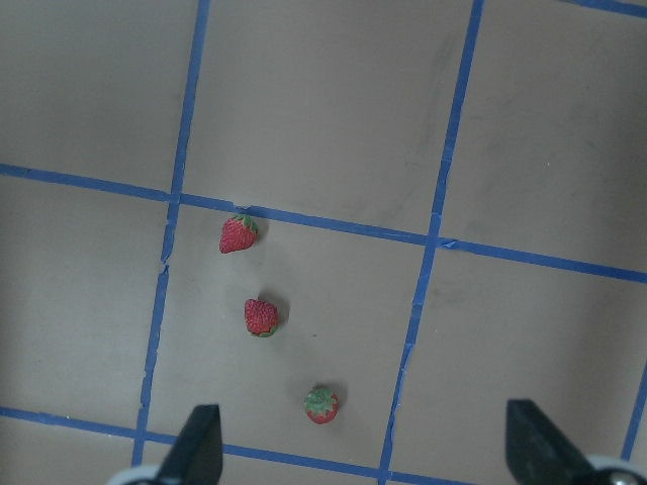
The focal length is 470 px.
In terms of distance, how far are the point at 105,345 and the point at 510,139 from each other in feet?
1.40

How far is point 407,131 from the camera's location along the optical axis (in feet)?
1.41

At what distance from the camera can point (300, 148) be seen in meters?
0.43

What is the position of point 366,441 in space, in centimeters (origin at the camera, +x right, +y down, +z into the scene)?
(4.1, 19.5, 46.5)

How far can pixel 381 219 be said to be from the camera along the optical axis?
1.442ft

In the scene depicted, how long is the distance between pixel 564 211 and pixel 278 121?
11.00 inches

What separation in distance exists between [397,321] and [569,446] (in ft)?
1.10

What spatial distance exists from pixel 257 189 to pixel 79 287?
0.19 m

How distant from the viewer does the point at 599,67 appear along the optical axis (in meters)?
0.42

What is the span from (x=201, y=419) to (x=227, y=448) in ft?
1.21

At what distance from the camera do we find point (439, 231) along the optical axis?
44.1 centimetres

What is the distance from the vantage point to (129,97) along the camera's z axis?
425 millimetres

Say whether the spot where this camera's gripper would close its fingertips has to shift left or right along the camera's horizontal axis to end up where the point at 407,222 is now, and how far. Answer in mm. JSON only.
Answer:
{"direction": "right", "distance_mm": 66}

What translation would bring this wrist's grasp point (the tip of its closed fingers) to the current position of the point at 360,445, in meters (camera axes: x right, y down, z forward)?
(0.023, 0.142, 0.305)

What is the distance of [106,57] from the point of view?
0.42 meters

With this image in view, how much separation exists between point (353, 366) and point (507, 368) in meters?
0.15

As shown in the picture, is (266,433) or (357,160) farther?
(266,433)

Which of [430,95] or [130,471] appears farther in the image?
[130,471]

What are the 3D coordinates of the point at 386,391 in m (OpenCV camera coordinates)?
(0.060, 0.144, 0.459)

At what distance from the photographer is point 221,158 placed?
0.43m

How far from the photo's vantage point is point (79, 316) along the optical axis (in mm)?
447

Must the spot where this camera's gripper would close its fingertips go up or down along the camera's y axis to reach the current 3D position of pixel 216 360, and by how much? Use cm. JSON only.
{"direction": "down", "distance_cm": 5.5}

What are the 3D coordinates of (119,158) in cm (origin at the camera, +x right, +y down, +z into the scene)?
(-18.9, -7.9, 43.1)

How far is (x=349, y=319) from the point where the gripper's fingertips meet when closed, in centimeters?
29.1
